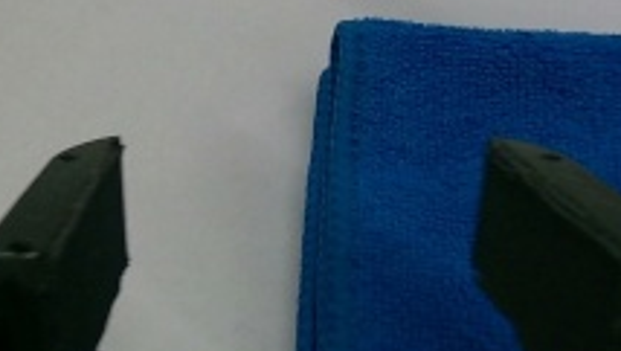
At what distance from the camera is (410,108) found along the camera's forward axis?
15.4 centimetres

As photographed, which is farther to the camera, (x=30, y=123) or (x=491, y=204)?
(x=30, y=123)

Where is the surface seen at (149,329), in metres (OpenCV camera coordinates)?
(-0.036, 0.034, 0.139)

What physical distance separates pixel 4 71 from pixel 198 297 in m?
0.090

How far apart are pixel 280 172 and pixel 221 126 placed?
2.1cm

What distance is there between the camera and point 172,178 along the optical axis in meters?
0.157

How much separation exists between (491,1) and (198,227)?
0.353ft

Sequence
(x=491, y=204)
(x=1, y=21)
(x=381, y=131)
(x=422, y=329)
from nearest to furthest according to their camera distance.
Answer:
(x=491, y=204), (x=422, y=329), (x=381, y=131), (x=1, y=21)

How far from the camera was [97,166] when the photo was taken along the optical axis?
0.281ft

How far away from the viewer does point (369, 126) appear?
0.153m

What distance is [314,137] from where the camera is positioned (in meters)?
0.161

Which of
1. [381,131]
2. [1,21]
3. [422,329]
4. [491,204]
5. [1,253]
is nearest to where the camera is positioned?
[1,253]

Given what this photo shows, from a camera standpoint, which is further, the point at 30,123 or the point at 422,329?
the point at 30,123

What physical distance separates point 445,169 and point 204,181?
0.190ft

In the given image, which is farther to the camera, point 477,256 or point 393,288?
point 393,288

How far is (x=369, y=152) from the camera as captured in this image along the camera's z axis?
15.1 centimetres

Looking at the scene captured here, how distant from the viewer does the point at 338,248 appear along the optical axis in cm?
14.0

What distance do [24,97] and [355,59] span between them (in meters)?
0.092

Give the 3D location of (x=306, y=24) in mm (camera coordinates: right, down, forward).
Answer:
(-2, -44, 181)

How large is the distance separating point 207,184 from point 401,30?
0.061 m

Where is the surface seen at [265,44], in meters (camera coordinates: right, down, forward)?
(-0.013, -0.037, 0.178)

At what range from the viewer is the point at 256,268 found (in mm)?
147

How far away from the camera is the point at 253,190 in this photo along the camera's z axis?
0.512 ft
